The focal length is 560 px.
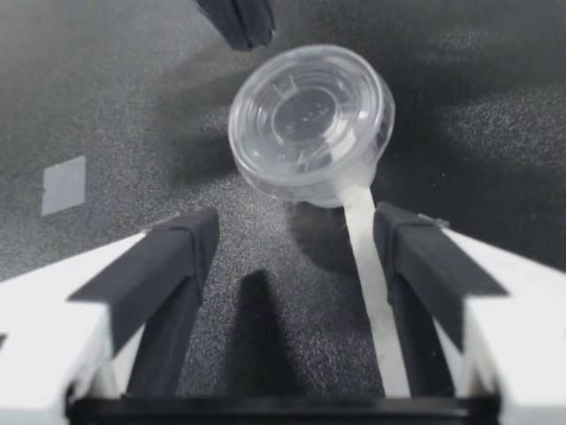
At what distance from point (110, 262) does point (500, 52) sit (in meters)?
0.14

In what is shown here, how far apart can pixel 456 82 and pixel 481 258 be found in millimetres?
103

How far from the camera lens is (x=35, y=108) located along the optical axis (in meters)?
0.23

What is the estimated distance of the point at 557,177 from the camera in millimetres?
151

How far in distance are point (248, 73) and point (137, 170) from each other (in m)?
0.05

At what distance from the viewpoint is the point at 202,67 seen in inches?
8.28

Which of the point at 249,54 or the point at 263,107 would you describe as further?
the point at 249,54

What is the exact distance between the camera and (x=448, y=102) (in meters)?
0.17

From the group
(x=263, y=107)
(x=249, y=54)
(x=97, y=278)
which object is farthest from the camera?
(x=249, y=54)

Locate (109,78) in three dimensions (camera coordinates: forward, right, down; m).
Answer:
(0.225, -0.068, -0.057)

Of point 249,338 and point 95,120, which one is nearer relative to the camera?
point 249,338

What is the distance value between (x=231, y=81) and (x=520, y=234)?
112 mm

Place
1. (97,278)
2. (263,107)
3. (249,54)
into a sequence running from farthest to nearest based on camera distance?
(249,54)
(263,107)
(97,278)

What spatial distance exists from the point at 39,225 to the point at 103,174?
1.16 inches

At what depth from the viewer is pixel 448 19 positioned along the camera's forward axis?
0.603ft

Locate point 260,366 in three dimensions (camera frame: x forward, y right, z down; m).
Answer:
(0.154, -0.005, 0.040)

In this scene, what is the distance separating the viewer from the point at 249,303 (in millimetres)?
164

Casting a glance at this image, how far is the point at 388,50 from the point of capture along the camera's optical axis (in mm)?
186

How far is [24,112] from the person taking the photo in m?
0.23

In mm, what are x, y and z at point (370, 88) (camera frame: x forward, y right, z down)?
(139, 22, -32)

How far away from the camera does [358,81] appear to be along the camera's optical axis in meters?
0.14

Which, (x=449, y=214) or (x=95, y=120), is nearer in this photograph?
(x=449, y=214)
